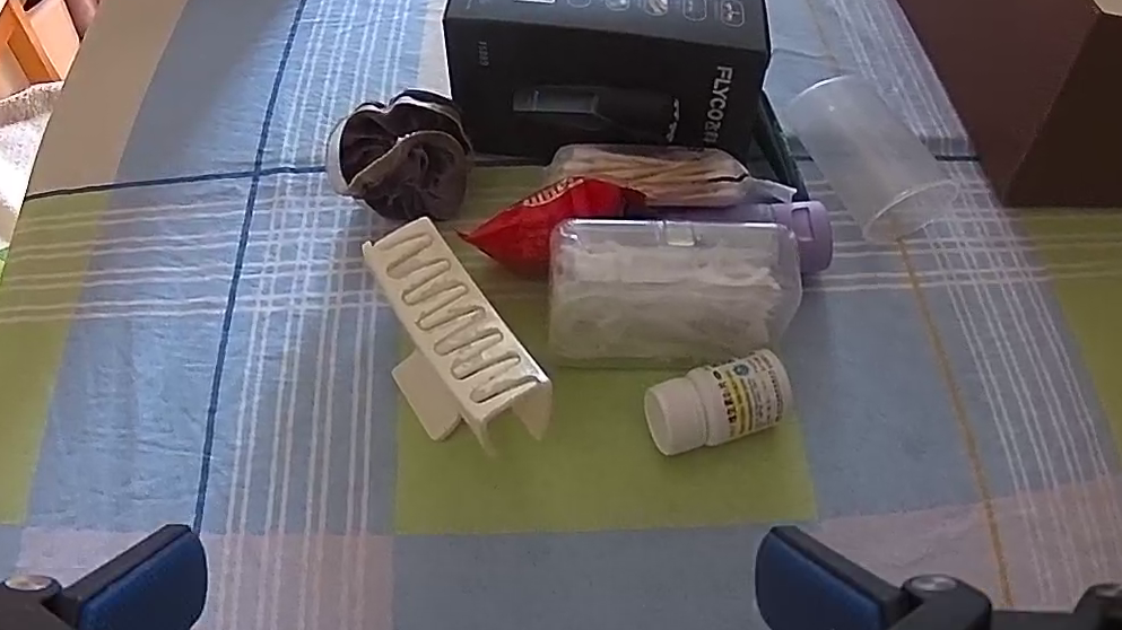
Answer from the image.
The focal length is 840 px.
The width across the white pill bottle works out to 1.1 in.
